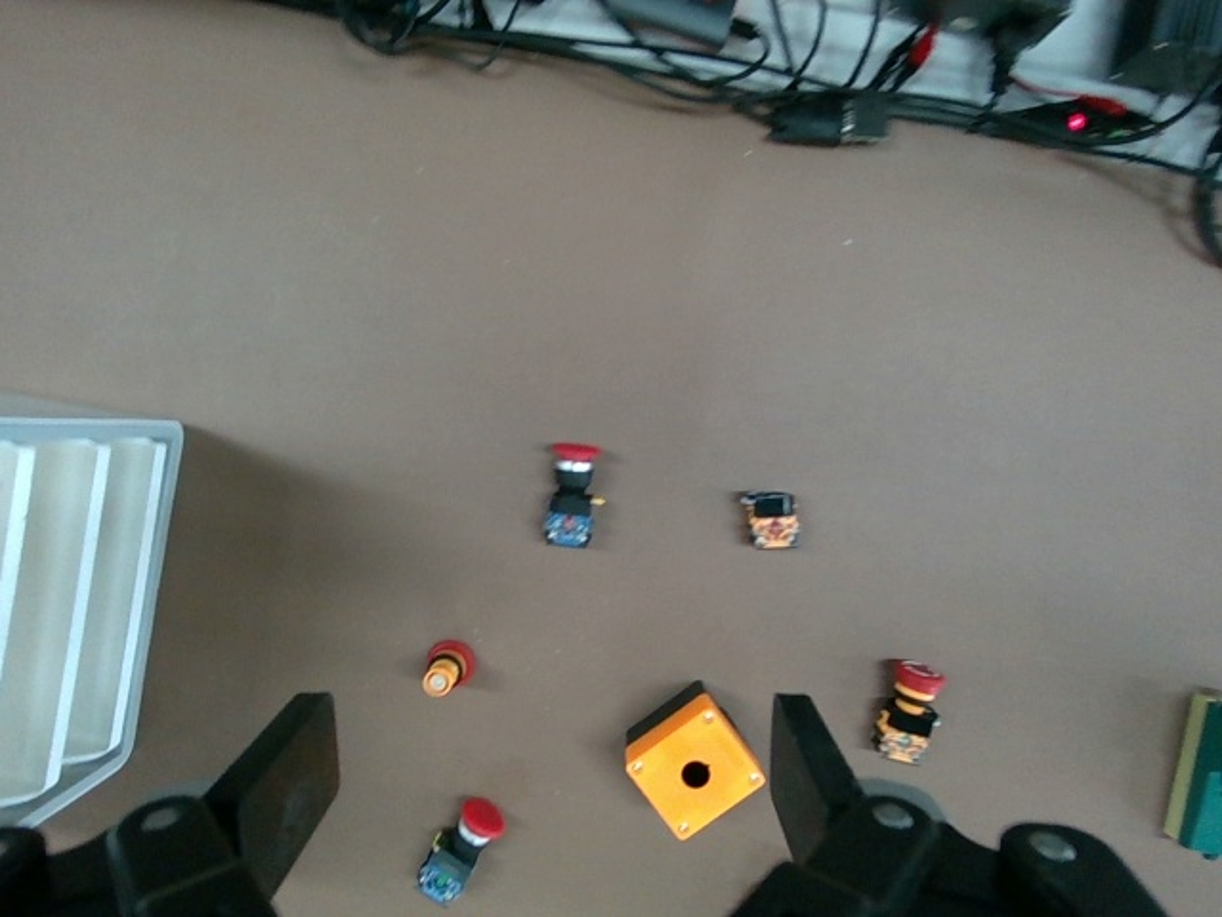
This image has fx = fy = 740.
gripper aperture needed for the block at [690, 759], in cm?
About 8.2 cm
